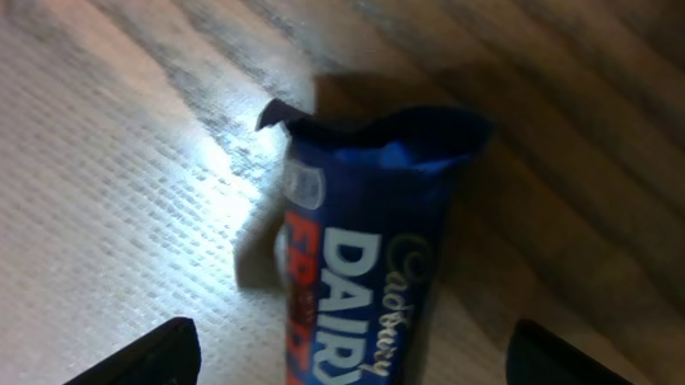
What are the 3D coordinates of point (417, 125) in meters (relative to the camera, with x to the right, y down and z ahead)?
(0.012, -0.011, 0.067)

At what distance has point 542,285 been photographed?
93 mm

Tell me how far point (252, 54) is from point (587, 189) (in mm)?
74

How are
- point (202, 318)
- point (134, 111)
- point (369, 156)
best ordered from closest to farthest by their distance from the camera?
1. point (369, 156)
2. point (134, 111)
3. point (202, 318)

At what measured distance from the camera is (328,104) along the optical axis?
0.281ft

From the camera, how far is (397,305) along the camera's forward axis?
78 millimetres

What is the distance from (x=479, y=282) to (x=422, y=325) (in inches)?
0.73

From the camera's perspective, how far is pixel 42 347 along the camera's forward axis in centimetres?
13.2

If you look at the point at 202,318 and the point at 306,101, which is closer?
the point at 306,101

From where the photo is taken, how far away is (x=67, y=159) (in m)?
0.10

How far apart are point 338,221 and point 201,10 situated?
52 mm

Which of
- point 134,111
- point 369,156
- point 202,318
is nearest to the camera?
point 369,156

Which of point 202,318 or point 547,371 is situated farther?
point 202,318

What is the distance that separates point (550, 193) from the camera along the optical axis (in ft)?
0.28

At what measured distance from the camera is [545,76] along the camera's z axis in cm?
7.6

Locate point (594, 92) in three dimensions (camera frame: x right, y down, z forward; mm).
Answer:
(47, -19, 76)

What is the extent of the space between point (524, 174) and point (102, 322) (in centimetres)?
12.3

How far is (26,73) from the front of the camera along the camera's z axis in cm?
9.6

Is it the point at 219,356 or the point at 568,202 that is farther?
the point at 219,356

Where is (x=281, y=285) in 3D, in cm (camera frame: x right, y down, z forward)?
(-1.6, 2.4, 10.6)

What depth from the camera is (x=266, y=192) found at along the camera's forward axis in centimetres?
9.7

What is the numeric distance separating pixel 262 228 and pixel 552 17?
7.5 centimetres
